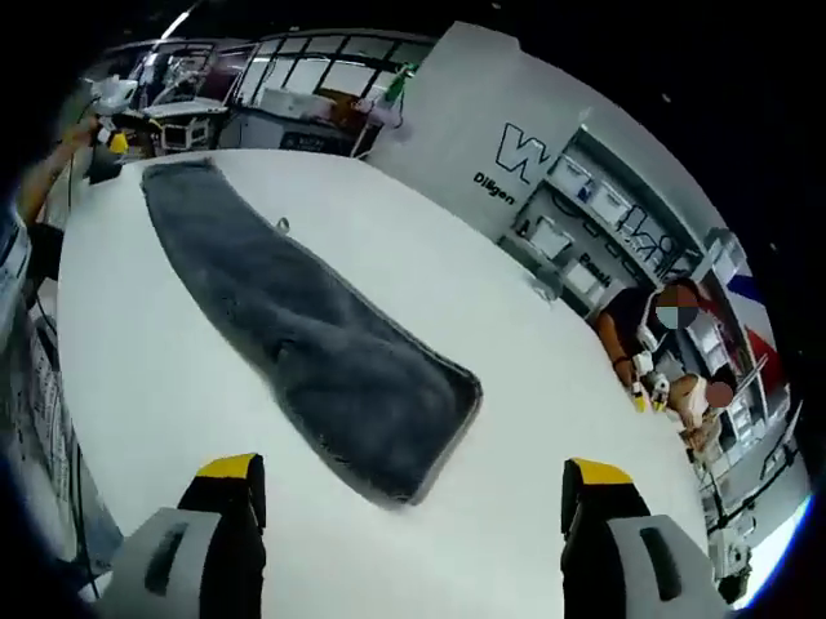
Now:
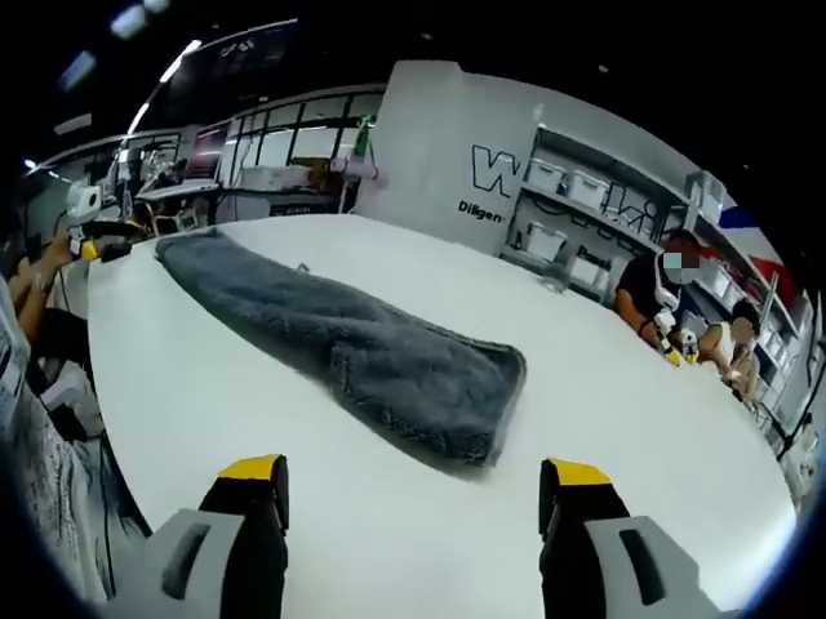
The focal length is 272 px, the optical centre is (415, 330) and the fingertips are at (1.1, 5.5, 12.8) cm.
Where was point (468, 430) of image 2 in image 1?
[398, 464]
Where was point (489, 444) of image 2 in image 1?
[418, 481]
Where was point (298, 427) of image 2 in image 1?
[239, 432]
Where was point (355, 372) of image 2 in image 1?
[301, 381]
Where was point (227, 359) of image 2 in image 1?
[182, 336]
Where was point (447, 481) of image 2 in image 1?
[368, 512]
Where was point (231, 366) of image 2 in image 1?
[184, 347]
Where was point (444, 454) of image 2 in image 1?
[371, 487]
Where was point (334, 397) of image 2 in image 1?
[279, 403]
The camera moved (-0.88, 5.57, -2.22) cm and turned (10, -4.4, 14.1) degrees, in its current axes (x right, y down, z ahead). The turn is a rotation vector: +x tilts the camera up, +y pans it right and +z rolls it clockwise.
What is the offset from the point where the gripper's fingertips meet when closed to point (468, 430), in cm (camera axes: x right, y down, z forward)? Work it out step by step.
In image 1: (398, 464)
Lens distortion: too large to triangulate
Depth ≈ 17.2 cm
Right of the camera ≈ 3.6 cm
Down from the camera ≈ 6.7 cm
Offset = (right, down, depth) − fingertips = (3.6, 6.7, 17.2) − (1.1, 5.5, 12.8) = (2.5, 1.2, 4.4) cm
Between the fingers? no
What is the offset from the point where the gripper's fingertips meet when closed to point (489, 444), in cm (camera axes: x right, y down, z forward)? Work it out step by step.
In image 1: (418, 481)
Lens distortion: too large to triangulate
Depth ≈ 16.4 cm
Right of the camera ≈ 4.9 cm
Down from the camera ≈ 7.5 cm
Offset = (right, down, depth) − fingertips = (4.9, 7.5, 16.4) − (1.1, 5.5, 12.8) = (3.8, 2.0, 3.6) cm
Between the fingers? no
